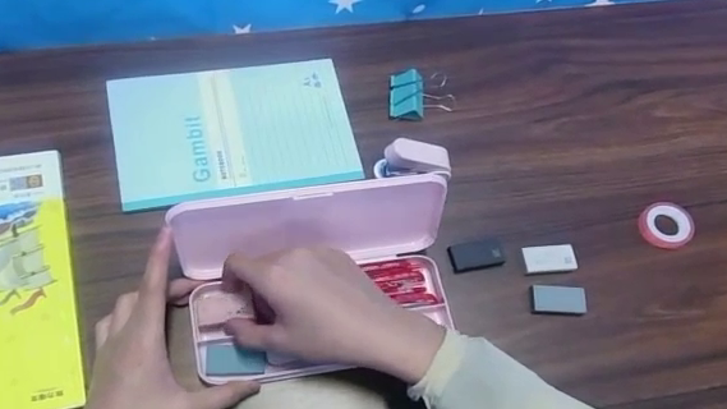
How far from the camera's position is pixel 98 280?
485 mm

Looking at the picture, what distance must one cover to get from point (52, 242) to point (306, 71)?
0.938 feet

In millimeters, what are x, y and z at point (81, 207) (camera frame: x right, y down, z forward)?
(-236, 3, 506)

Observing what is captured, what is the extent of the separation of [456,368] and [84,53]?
1.616 feet

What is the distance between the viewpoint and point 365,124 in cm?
58.0

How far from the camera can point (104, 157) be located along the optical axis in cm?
52.8

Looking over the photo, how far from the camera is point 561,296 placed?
513mm

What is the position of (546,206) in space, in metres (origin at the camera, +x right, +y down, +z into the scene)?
(0.163, 0.002, 0.554)

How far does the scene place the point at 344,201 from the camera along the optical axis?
1.489 feet

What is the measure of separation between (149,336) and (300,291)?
11.0cm

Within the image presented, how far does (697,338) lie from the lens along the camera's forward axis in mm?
511

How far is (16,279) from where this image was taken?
467 mm

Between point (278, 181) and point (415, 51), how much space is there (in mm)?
214

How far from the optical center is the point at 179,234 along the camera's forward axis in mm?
433

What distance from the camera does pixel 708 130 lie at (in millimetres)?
628

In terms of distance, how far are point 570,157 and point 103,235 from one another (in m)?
0.426

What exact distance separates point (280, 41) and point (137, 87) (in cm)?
14.9

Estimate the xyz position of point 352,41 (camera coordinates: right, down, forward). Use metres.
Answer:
(-0.012, -0.179, 0.630)
